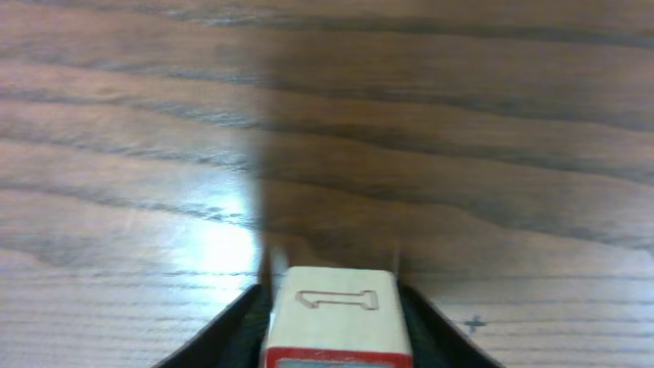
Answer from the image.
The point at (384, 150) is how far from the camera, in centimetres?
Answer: about 8.3cm
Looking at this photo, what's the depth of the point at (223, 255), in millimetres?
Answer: about 93mm
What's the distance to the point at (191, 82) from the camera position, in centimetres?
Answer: about 8.0cm
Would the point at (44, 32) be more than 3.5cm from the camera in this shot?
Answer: yes
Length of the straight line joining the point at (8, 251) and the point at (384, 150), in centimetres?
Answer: about 11.1cm
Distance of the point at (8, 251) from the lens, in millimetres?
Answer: about 95mm
